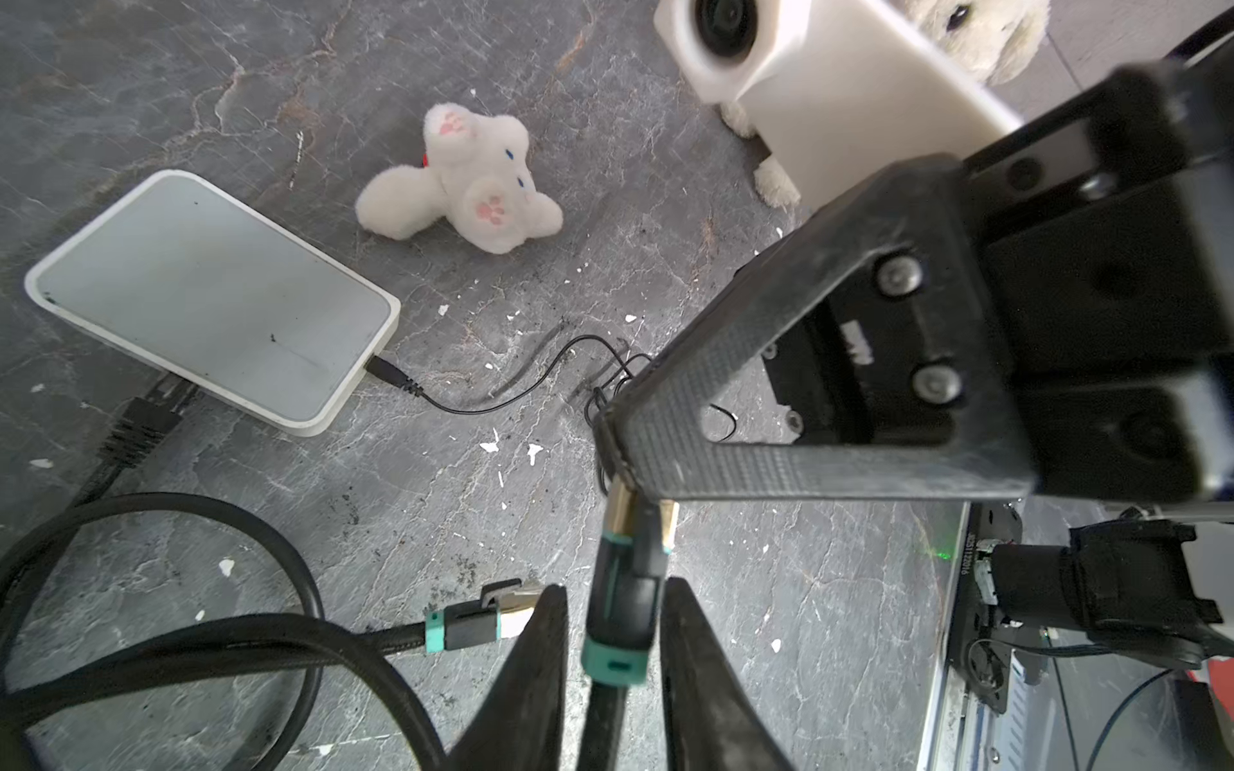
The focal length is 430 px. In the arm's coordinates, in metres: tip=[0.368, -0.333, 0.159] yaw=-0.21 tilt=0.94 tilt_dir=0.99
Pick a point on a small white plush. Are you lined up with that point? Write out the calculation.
Small white plush: at (460, 180)
Going straight down, the gripper lands at: (487, 583)
Gap right in the picture ≈ -0.039 m
Gap up in the picture ≈ 0.182 m
Picture right, in the arm's axes = (cos(yaw), sin(yaw)) = (cos(-0.21), sin(-0.21)) = (0.978, -0.208)
Picture up, in the arm's axes = (-sin(yaw), cos(yaw)) = (0.208, 0.978)
Move = gap right * picture right + gap up * picture up = -0.039 * (0.978, -0.208) + 0.182 * (0.208, 0.978) = (0.000, 0.186) m
New position = tip + move = (0.368, -0.333) + (0.000, 0.186) = (0.368, -0.147) m
Distance to move = sqrt(0.000^2 + 0.186^2) = 0.186 m
Lined up (within 0.02 m)? 0.186 >= 0.02, so no
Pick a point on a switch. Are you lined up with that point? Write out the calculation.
Switch: at (207, 301)
Going straight down, the gripper lands at: (487, 583)
Gap right in the picture ≈ -0.125 m
Gap up in the picture ≈ 0.101 m
Picture right, in the arm's axes = (cos(yaw), sin(yaw)) = (cos(-0.21), sin(-0.21)) = (0.978, -0.208)
Picture up, in the arm's axes = (-sin(yaw), cos(yaw)) = (0.208, 0.978)
Move = gap right * picture right + gap up * picture up = -0.125 * (0.978, -0.208) + 0.101 * (0.208, 0.978) = (-0.101, 0.125) m
New position = tip + move = (0.368, -0.333) + (-0.101, 0.125) = (0.267, -0.208) m
Distance to move = sqrt((-0.101)^2 + 0.125^2) = 0.161 m
Lined up (within 0.02 m)? 0.161 >= 0.02, so no
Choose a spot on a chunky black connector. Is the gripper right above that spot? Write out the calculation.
Chunky black connector: at (143, 416)
Going straight down, the gripper lands at: (487, 583)
Gap right in the picture ≈ -0.135 m
Gap up in the picture ≈ 0.057 m
Picture right, in the arm's axes = (cos(yaw), sin(yaw)) = (cos(-0.21), sin(-0.21)) = (0.978, -0.208)
Picture up, in the arm's axes = (-sin(yaw), cos(yaw)) = (0.208, 0.978)
Move = gap right * picture right + gap up * picture up = -0.135 * (0.978, -0.208) + 0.057 * (0.208, 0.978) = (-0.120, 0.084) m
New position = tip + move = (0.368, -0.333) + (-0.120, 0.084) = (0.248, -0.249) m
Distance to move = sqrt((-0.120)^2 + 0.084^2) = 0.146 m
Lined up (within 0.02 m)? 0.146 >= 0.02, so no
